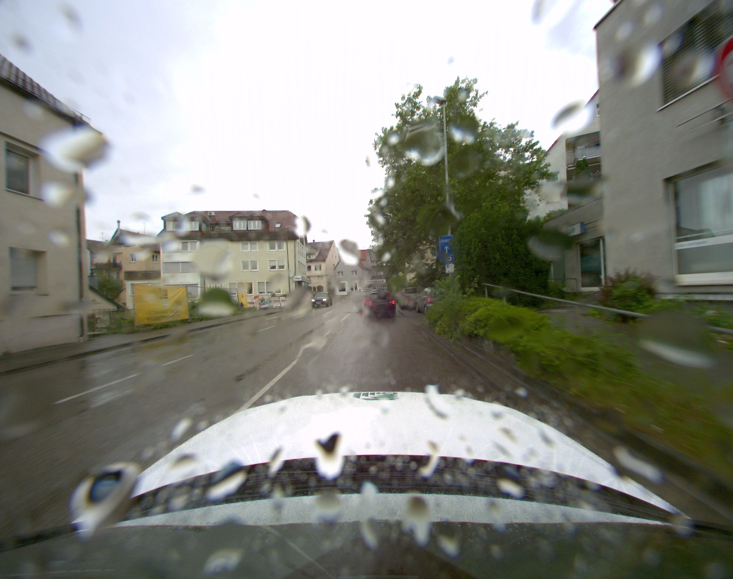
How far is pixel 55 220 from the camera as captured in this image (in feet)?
28.9

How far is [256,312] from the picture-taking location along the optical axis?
22.3m

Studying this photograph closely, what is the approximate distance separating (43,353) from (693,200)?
17.3 metres

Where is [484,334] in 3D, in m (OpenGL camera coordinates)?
(2.32, -0.94, -5.66)

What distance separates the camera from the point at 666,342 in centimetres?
450

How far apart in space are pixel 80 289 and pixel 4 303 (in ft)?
6.30

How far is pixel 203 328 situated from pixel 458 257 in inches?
471

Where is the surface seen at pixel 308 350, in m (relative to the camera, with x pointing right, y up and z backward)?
(-1.63, -1.59, -7.09)

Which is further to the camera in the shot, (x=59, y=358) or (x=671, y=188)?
(x=59, y=358)

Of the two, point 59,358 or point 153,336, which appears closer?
point 59,358

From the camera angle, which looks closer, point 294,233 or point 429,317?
point 429,317

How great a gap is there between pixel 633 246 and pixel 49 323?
16.9m

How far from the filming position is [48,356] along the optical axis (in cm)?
835

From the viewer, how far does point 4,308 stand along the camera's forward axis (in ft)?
24.6

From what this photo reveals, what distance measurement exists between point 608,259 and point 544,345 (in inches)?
236

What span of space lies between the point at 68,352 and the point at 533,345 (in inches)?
494

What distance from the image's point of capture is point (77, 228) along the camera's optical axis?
9.43 metres

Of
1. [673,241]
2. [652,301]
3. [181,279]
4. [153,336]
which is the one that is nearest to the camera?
[652,301]

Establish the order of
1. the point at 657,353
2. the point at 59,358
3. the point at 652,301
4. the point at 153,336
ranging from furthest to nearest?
the point at 153,336
the point at 59,358
the point at 652,301
the point at 657,353

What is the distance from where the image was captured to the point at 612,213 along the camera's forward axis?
7317 millimetres

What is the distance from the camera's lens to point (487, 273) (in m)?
9.11

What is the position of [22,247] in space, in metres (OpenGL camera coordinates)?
(-10.11, 1.16, -7.93)

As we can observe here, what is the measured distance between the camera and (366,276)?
72.8 meters
